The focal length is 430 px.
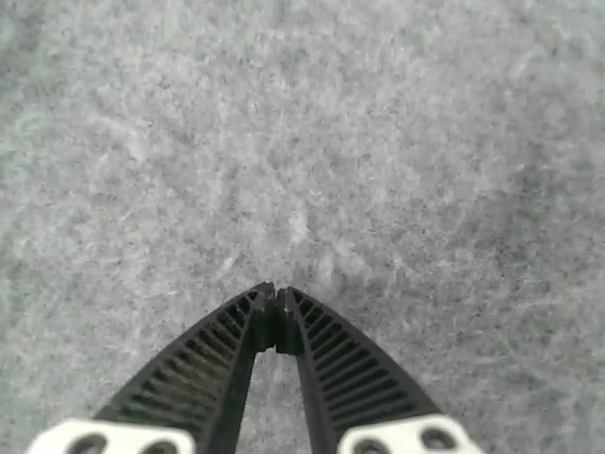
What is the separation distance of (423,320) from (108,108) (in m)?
0.124

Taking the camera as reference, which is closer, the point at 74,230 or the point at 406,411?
the point at 406,411

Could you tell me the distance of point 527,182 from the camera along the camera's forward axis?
140 millimetres

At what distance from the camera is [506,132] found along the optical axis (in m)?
0.141

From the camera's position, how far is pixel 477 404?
0.435 feet

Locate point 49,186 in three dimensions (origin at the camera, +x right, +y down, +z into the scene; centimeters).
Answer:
(-8.1, -1.2, 14.1)

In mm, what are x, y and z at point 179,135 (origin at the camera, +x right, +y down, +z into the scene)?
(-39, -29, 142)

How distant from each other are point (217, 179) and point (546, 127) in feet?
0.359

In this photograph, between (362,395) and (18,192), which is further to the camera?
(18,192)

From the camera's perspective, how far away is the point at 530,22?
0.477 ft

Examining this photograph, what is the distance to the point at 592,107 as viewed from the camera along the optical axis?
0.142m

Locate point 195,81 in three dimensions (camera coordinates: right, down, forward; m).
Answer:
(-0.034, -0.047, 0.144)

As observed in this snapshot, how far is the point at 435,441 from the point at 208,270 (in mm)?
83

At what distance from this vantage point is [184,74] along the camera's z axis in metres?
0.144

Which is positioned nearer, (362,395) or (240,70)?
(362,395)

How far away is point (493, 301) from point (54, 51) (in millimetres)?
167

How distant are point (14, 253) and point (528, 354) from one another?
166 mm

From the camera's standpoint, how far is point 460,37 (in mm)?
145

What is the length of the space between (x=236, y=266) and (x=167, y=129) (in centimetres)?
5.1

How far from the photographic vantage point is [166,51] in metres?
0.145

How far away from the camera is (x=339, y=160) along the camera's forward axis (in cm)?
14.1
